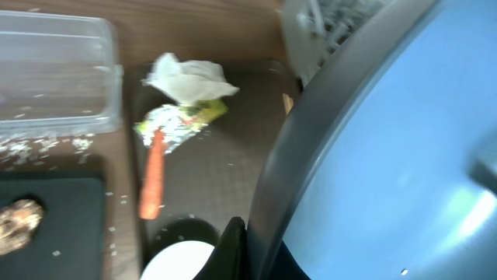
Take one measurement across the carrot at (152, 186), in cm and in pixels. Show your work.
True size ≈ 12.7 cm
Edges: (148, 218), (160, 130)
Apparent size = √((160 − 148)² + (218 − 130)²) = 89 px
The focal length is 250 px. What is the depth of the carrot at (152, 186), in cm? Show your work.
Depth = focal length × true size / apparent size = 250 × 12.7 / 89 = 35.7 cm
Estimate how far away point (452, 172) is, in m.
0.144
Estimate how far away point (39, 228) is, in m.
0.323
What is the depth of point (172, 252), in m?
0.330
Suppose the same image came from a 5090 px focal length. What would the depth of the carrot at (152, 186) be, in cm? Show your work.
Depth = focal length × true size / apparent size = 5090 × 12.7 / 89 = 726.3 cm
